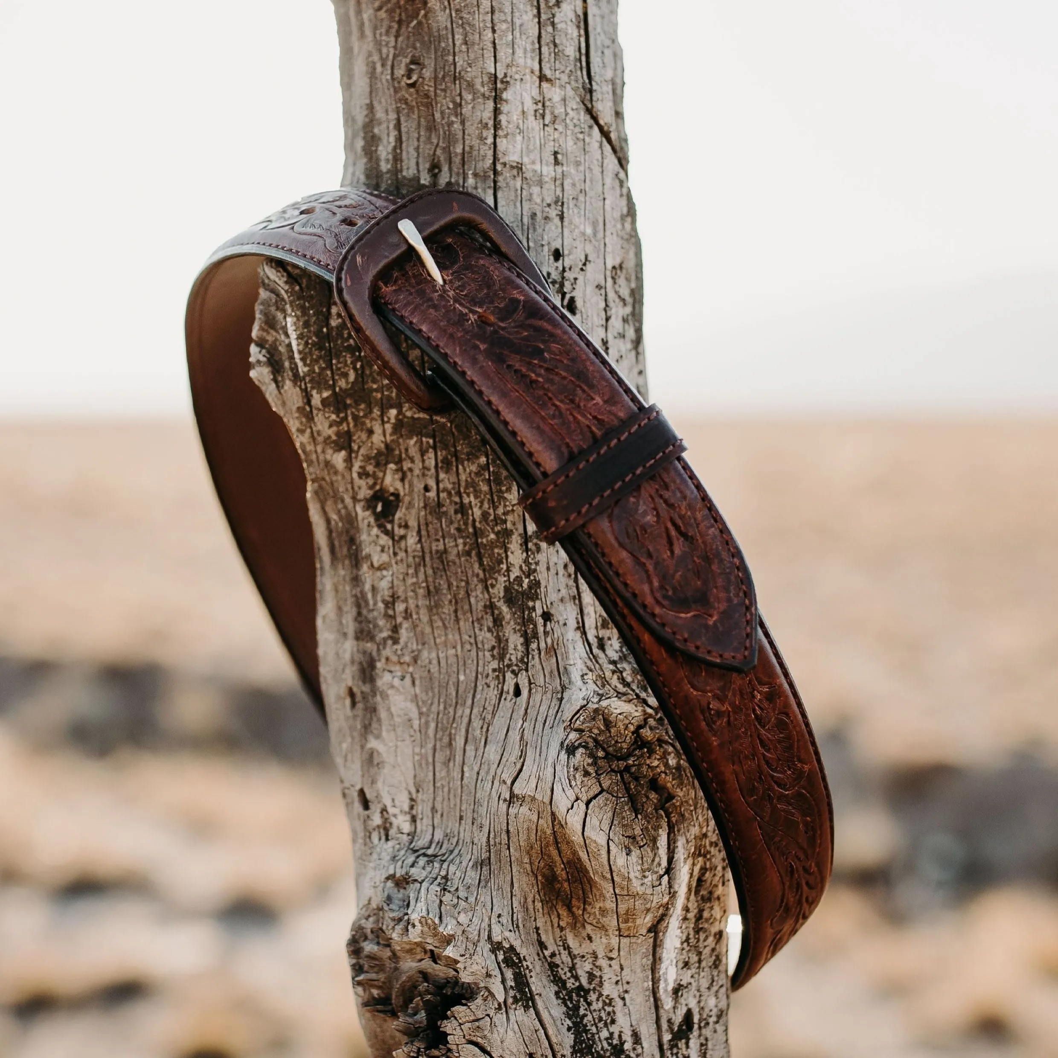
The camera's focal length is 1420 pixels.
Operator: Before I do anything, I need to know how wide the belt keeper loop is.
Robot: Around 0.6 in across.
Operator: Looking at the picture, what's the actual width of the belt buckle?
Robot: It measures about 1.9 in.
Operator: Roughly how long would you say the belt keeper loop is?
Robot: It's about 1.6 in long.
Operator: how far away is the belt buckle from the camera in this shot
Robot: It's about 14.5 in away.
